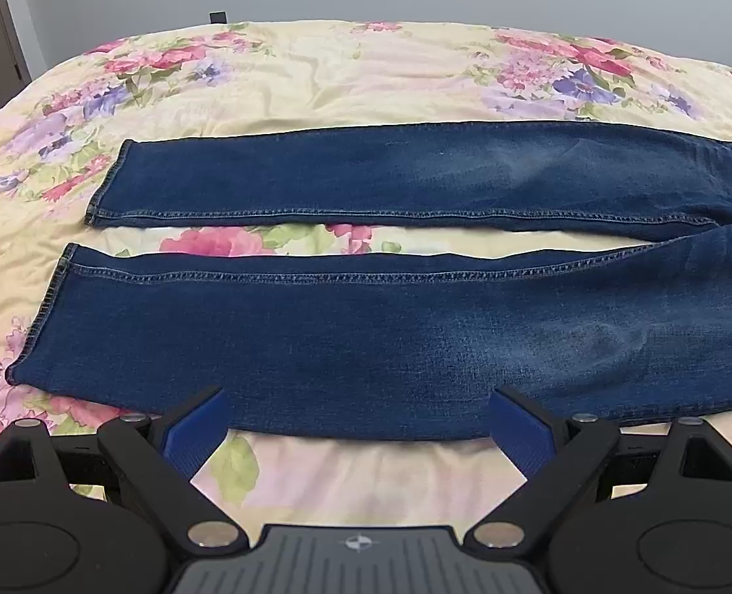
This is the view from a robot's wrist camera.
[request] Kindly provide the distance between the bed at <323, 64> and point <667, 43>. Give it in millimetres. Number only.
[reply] 1804
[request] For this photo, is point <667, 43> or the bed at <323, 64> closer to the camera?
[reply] bed at <323, 64>
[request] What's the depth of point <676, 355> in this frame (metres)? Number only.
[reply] 0.334
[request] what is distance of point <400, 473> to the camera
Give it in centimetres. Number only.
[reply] 30.4
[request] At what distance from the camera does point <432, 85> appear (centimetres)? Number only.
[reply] 68.0
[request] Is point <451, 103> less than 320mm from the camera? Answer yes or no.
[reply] No.
